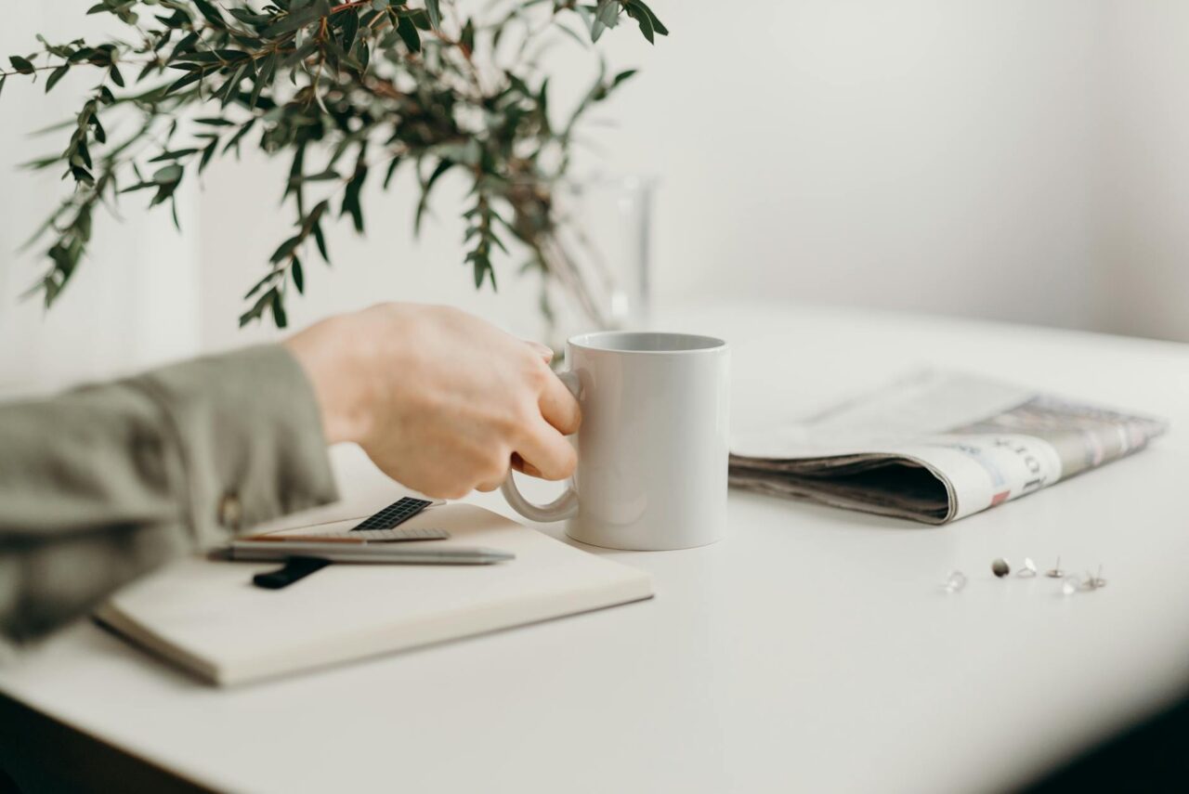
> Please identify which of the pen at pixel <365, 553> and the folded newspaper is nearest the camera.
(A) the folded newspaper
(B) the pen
B
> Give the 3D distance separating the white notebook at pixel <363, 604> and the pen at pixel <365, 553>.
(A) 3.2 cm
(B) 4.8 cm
B
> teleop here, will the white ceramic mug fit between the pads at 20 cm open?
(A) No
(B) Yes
B
